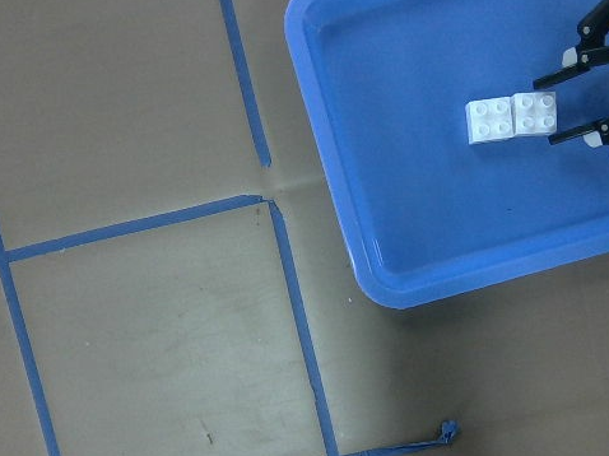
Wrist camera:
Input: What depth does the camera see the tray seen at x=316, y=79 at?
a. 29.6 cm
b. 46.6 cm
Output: b
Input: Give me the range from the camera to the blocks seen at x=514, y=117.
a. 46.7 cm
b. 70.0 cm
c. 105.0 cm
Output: a
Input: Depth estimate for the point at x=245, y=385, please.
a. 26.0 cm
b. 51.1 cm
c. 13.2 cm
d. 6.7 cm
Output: b
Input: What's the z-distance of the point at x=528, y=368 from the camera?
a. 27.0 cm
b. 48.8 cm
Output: b
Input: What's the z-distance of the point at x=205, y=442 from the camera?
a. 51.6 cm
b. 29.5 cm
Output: a
